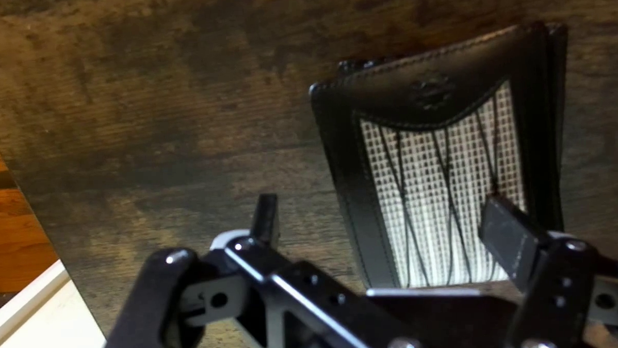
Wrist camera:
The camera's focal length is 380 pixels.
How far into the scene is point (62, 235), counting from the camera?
24.3 centimetres
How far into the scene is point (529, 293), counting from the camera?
8.7 centimetres
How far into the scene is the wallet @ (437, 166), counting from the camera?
15.2 centimetres
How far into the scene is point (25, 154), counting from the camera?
22.1 centimetres
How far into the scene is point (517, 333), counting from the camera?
7.2 centimetres
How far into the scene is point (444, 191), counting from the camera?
15.5 centimetres
